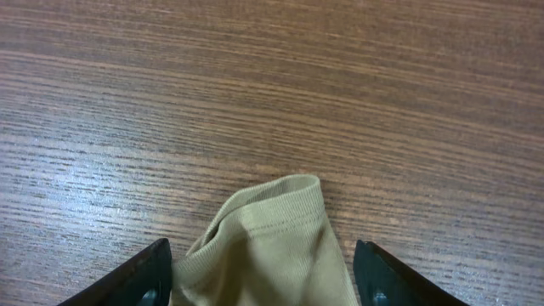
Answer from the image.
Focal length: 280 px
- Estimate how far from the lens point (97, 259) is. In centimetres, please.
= 11.4
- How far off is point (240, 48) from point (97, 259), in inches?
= 4.5
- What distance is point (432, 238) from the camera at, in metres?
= 0.115
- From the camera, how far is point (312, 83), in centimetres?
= 13.2
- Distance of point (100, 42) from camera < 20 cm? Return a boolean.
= True
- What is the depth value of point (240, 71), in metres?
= 0.134
